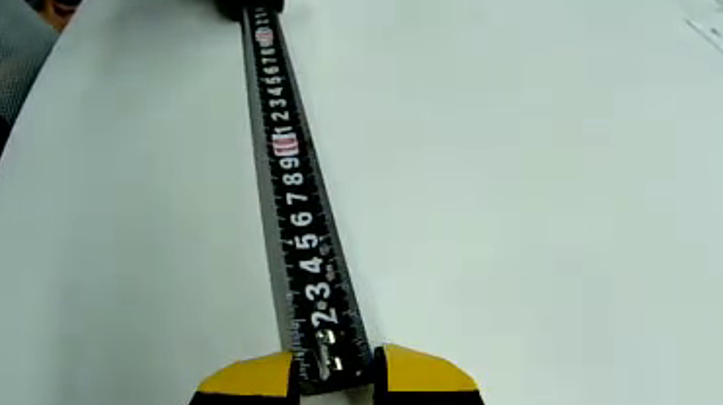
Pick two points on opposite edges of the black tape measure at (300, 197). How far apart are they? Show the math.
Real size ≈ 2.5 cm
Opposite edges: (263, 206), (324, 192)
Apparent size = √((324 - 263)² + (206 - 192)²) = 63 px
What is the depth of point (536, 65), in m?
0.224
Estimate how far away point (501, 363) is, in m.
0.117
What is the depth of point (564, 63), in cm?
22.5
